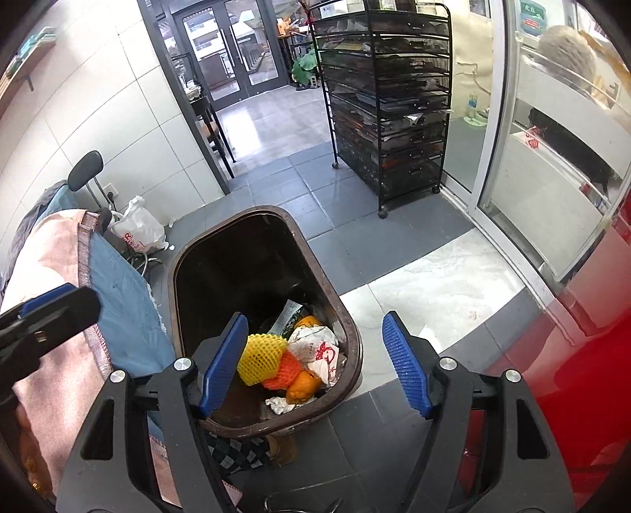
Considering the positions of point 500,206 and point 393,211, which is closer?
point 500,206

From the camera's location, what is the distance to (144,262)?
1083mm

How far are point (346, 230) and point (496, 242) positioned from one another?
643mm

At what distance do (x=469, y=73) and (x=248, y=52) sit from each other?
3.44m

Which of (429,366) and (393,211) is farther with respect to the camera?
(393,211)

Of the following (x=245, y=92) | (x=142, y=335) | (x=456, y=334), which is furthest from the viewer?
(x=245, y=92)

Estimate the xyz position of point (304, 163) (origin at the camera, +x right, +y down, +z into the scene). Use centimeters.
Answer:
(-7.6, -55.6, 138.4)

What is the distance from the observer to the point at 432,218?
95.1 cm

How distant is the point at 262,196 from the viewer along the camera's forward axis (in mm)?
1264

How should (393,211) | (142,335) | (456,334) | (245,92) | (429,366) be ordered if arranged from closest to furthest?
(429,366)
(142,335)
(456,334)
(393,211)
(245,92)

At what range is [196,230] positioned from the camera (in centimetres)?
121.2

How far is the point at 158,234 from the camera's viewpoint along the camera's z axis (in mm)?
1159

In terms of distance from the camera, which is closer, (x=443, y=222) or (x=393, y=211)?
(x=443, y=222)

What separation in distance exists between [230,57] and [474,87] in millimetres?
3621

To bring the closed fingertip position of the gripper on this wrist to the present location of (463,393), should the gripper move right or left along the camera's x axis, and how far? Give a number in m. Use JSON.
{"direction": "right", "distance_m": 0.044}

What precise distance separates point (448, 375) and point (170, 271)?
1.217ft

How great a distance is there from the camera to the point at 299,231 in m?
0.32

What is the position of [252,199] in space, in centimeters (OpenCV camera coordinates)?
(-35.5, -30.5, 126.7)

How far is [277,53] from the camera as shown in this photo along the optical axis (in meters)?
2.94

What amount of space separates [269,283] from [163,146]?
1.05 metres

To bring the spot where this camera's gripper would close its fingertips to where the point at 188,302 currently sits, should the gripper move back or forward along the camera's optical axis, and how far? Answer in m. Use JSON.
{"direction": "forward", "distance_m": 0.195}

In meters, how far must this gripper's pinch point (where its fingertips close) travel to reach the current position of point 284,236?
0.25

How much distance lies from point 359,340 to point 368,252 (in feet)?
2.34

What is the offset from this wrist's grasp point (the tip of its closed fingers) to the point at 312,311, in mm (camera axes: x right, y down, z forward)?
(-12, 92, 419)

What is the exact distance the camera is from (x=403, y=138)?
2.479ft

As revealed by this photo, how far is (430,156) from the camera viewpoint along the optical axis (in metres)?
0.85

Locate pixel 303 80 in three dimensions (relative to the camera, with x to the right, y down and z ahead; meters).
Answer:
(-0.114, -1.409, 1.578)
